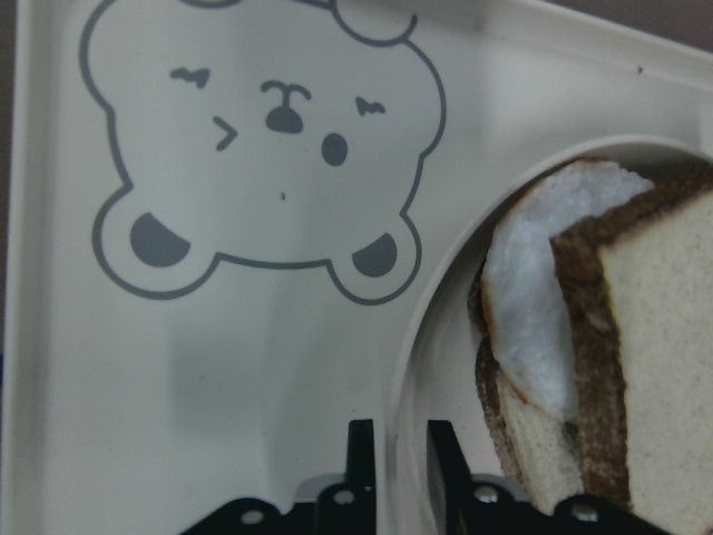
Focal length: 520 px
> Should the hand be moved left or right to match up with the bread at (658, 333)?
right
